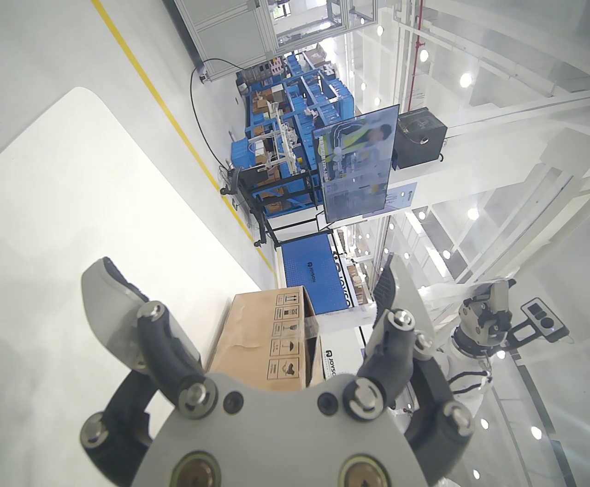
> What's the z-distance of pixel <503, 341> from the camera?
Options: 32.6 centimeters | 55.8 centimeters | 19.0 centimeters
32.6 centimeters
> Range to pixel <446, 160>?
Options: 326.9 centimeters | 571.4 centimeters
326.9 centimeters
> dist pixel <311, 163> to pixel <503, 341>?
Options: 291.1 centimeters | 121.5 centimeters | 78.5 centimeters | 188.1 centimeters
291.1 centimeters
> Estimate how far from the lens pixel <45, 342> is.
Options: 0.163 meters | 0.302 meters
0.163 meters
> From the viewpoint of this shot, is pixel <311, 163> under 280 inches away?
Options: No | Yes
Yes
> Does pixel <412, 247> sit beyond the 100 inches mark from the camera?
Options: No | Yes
Yes
